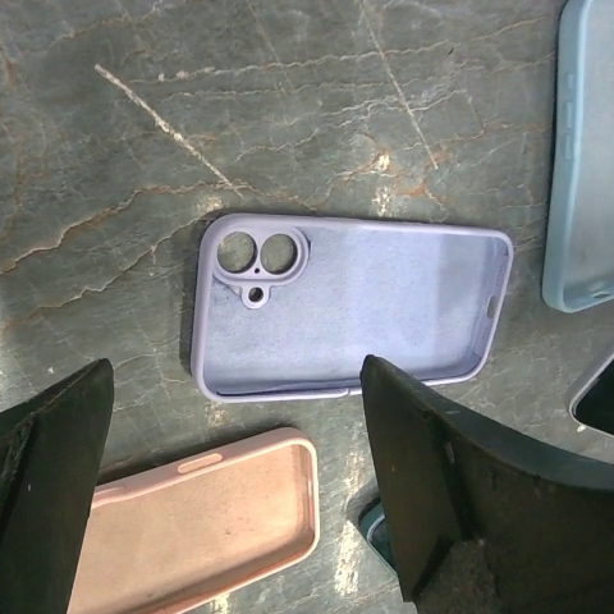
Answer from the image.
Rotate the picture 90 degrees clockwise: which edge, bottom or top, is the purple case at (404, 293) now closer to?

bottom

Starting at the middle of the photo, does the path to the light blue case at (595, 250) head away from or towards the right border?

towards

